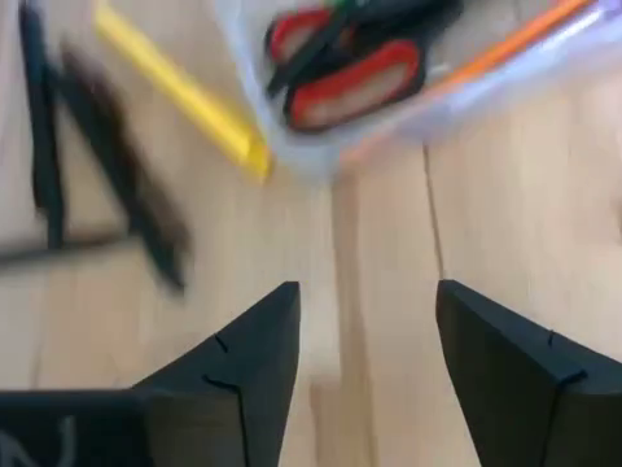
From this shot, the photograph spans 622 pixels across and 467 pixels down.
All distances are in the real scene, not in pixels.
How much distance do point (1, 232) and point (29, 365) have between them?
2.60 inches

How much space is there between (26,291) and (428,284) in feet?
0.593

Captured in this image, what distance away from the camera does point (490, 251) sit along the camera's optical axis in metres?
0.174

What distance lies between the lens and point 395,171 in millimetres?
190

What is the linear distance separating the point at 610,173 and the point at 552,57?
0.203 feet

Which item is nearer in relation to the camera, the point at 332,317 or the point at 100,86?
the point at 332,317

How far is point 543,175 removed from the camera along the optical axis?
18.0 cm

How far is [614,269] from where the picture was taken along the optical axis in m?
0.165

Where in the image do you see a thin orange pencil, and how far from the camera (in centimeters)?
[515, 47], 19.1 centimeters

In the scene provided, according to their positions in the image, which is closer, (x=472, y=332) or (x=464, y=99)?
(x=472, y=332)

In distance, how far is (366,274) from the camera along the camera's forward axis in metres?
0.179

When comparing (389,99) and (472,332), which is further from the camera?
(389,99)

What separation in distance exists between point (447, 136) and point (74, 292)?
0.184 m

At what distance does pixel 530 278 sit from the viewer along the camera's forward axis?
0.555 feet

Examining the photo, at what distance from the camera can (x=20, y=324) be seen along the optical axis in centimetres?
19.5

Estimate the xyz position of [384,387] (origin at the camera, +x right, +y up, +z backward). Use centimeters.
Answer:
(2.9, -6.1, -16.6)

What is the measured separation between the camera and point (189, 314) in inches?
7.30

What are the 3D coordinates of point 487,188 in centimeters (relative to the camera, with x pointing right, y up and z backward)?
(7.8, 2.0, -18.2)
